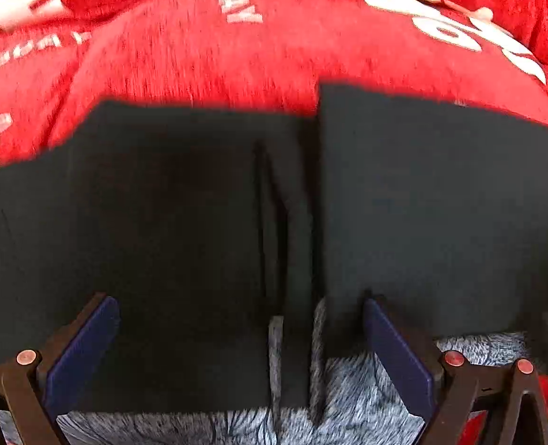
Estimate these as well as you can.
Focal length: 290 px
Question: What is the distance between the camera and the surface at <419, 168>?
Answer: Looks like 12.1 centimeters.

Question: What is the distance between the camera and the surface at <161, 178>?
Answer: Looks like 13.0 centimeters.

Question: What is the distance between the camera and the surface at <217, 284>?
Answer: Looks like 12.2 centimeters.

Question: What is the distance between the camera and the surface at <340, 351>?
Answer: Looks like 11.4 centimeters.

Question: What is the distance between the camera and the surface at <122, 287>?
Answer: Looks like 11.8 centimeters.

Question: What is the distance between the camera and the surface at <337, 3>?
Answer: Looks like 25.0 centimeters.

